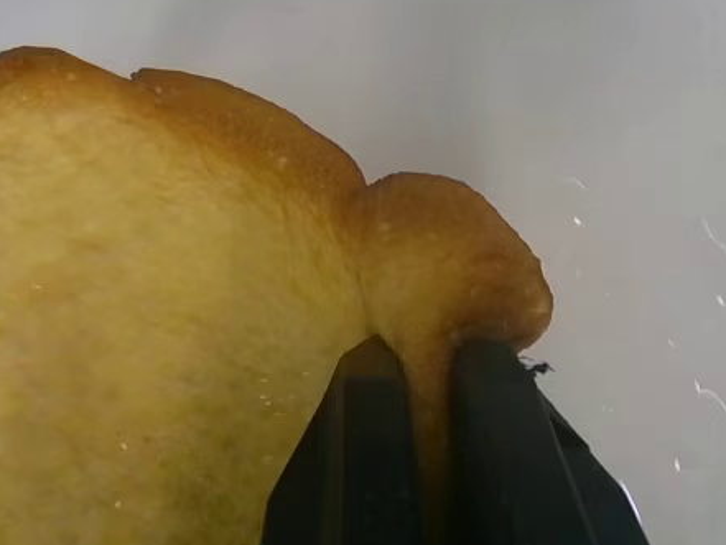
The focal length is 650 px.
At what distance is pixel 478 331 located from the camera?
3.29 inches

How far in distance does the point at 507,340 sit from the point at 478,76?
3.21 inches

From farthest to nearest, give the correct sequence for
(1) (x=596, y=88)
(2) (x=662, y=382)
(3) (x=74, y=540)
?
(1) (x=596, y=88)
(2) (x=662, y=382)
(3) (x=74, y=540)

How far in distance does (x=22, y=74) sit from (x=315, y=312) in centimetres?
7.2

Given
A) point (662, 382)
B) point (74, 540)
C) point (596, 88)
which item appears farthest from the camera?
point (596, 88)

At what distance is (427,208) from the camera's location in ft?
0.31

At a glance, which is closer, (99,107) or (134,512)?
(134,512)

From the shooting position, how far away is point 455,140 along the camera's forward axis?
0.452ft

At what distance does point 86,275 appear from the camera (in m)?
0.11

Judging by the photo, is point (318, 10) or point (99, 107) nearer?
point (99, 107)

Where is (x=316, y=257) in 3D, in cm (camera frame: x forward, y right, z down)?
(10.0, -0.7, -0.2)

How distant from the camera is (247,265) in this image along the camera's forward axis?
0.10 meters

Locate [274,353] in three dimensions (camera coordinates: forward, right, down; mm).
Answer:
(98, -13, 12)

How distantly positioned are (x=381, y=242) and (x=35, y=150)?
66mm

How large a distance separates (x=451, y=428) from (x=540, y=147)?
0.08 metres

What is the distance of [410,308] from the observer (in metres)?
0.09

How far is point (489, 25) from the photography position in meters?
0.15

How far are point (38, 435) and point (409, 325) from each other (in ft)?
0.19

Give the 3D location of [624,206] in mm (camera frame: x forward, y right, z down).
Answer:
(128, 51, -13)

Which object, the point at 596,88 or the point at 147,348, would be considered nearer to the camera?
the point at 147,348

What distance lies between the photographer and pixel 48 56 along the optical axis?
12.1 cm

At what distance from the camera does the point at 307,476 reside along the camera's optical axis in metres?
0.07
